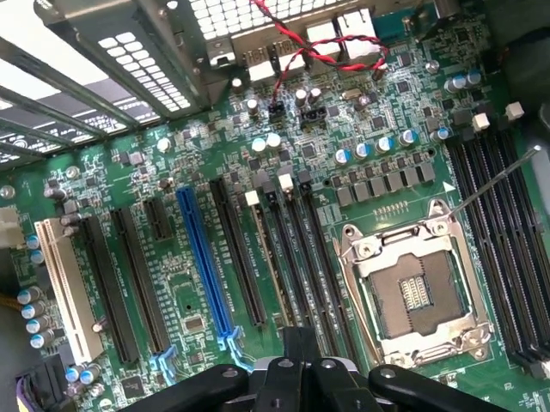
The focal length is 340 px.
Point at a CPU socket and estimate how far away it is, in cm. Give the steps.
Position in the image: (411, 282)
Opposite edges: (396, 229), (434, 360)
Size in the image = sqrt((434 - 396)^2 + (360 - 229)^2) = 136 px
Actual size ≈ 8.4 cm
Distance = focal length * actual size / size in the image = 340 * 8.4 / 136 = 21.0 cm
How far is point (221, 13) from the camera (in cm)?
15.1
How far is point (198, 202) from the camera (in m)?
0.21
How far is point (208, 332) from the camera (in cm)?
20.8
